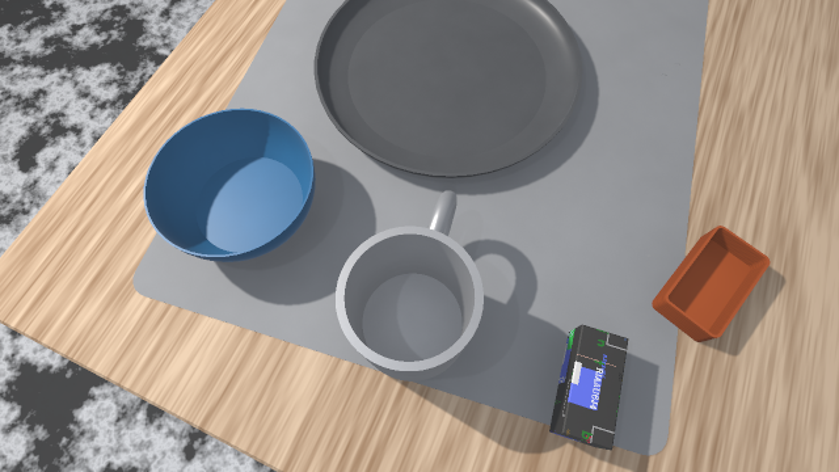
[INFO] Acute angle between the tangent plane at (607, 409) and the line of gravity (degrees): 90
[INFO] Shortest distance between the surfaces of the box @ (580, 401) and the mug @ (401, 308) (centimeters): 6.2
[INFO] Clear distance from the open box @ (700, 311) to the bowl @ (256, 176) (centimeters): 23.3
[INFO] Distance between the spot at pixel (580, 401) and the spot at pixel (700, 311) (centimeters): 11.4
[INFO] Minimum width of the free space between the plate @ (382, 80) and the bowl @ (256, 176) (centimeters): 3.3
